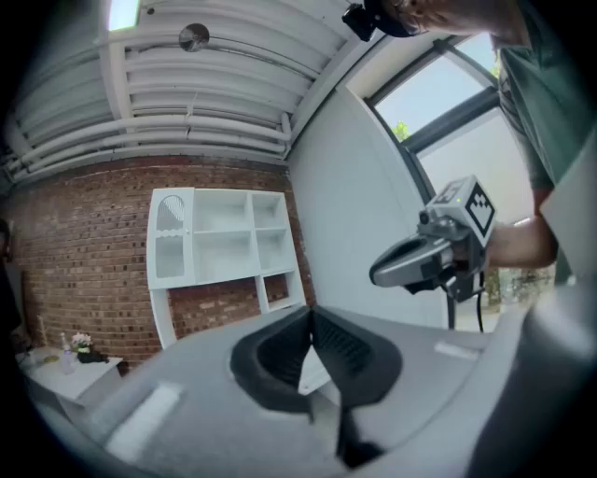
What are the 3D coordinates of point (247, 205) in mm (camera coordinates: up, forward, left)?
(228, 1038, 437)

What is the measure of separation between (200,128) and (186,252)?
116.9cm

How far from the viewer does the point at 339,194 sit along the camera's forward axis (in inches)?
45.64

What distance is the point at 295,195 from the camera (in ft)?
5.615

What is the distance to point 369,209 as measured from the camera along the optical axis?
93.8 cm

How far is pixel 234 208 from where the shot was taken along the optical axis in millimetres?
1204

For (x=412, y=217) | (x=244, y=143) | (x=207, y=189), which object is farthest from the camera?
(x=244, y=143)

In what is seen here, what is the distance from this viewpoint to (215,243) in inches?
41.02

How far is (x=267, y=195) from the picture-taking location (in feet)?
3.778

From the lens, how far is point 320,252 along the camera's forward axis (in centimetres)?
140.0

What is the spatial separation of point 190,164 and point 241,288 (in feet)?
4.411

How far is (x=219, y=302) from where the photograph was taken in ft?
3.248

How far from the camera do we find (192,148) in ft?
3.572

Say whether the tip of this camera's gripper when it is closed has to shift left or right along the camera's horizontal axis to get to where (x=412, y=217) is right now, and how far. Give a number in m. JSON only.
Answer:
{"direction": "right", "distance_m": 0.621}

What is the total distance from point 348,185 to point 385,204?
0.359 meters

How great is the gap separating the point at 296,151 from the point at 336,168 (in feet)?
2.568

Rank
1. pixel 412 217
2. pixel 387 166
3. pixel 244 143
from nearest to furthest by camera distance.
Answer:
pixel 412 217 < pixel 387 166 < pixel 244 143

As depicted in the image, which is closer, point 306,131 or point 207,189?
point 207,189

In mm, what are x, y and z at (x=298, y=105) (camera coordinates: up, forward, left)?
(1493, 1290, 60)

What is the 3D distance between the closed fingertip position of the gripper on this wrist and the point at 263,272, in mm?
910

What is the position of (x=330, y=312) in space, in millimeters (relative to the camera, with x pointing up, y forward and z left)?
(-57, 95, -19)

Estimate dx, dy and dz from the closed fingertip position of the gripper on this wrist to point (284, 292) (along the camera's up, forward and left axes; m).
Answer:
(-0.503, 1.186, 0.192)

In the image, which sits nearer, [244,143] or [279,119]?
[244,143]

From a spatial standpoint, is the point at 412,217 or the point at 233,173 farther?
the point at 233,173

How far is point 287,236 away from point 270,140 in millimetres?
1131

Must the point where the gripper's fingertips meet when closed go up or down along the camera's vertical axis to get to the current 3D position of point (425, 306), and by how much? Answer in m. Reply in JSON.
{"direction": "down", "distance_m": 0.367}

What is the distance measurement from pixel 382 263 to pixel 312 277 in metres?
1.419
